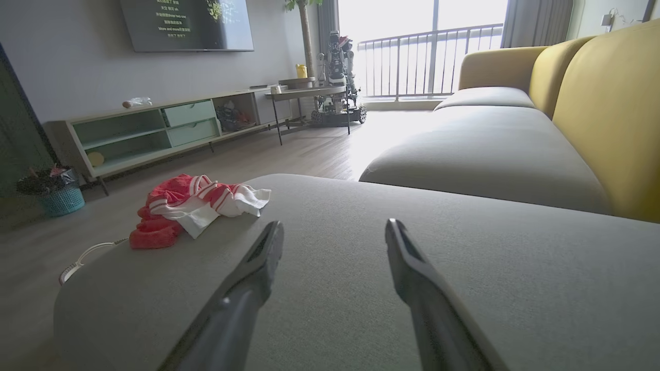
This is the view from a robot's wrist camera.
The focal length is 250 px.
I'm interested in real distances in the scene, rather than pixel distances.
1. I'd like to know the distance between point (x=151, y=177) and point (x=434, y=213).
2.10 m
2. What depth would a depth sensor at the camera report for point (x=469, y=36)?
2.88 m
3. Is the camera more than 2 m away from point (x=553, y=83)?
No
4. Which is further into the scene, point (x=151, y=177) or point (x=327, y=72)?
Point (x=327, y=72)
